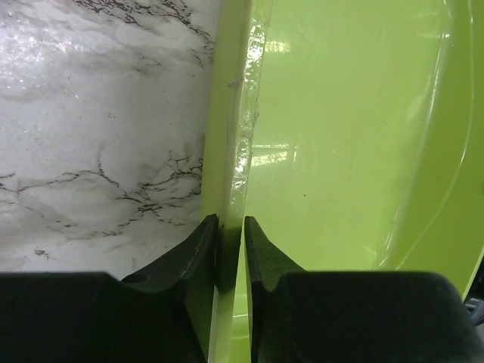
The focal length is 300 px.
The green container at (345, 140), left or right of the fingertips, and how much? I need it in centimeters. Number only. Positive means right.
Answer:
+9.2
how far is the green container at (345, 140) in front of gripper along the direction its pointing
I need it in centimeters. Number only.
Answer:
10.9
